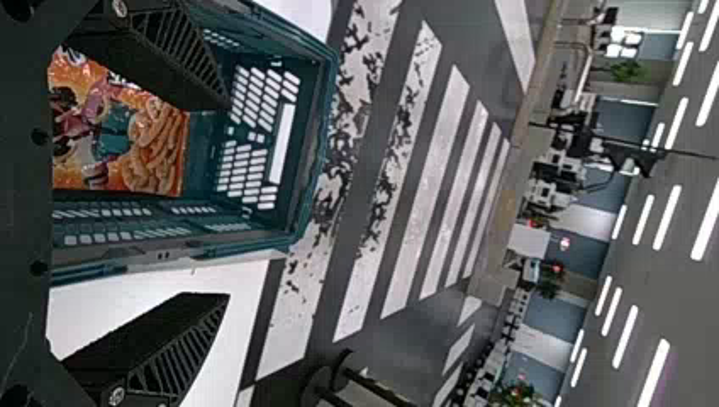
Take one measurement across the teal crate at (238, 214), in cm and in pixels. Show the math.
Real size ≈ 22.6 cm
Edge pixels: (144, 263), (302, 30)
Apparent size = sqrt((302 - 144)^2 + (263 - 30)^2) = 282 px
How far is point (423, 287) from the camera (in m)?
4.020
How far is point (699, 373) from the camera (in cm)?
373.7
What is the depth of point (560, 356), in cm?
1275.0
